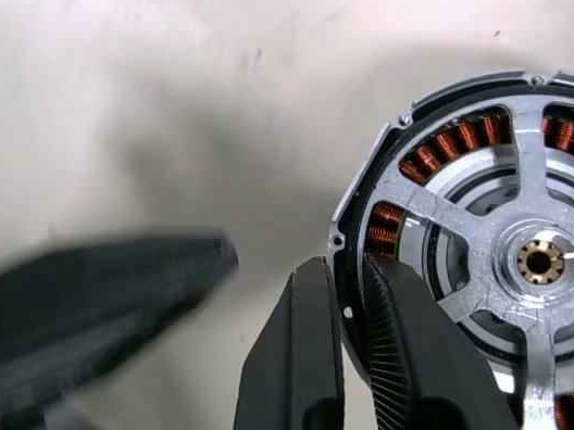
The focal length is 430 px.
Of the point at column 314, row 190 and the silvery spoked rotor at column 544, row 260, which one is farther from the camera? Return JSON.
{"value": "point at column 314, row 190"}
Of the point at column 488, row 93 and the point at column 420, row 26, which one is farther from the camera? Return JSON.
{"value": "point at column 420, row 26"}
Of the copper-wound round motor housing at column 519, row 288 and the point at column 270, row 190, which one is farther from the camera? Return JSON.
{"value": "point at column 270, row 190"}
Report the depth value at the point at column 485, row 325. In inches, please. Return JSON.
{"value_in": 3.7}
What's the distance to the point at column 544, row 346 from the camera position in inches? Return JSON.
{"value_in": 3.4}
how far apart the point at column 314, row 190 and the copper-wound round motor housing at column 519, row 288
In inches, please. Return JSON.
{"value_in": 3.0}
Give me the range from the camera to the point at column 520, row 205. In inches, please. Return JSON.
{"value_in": 3.5}
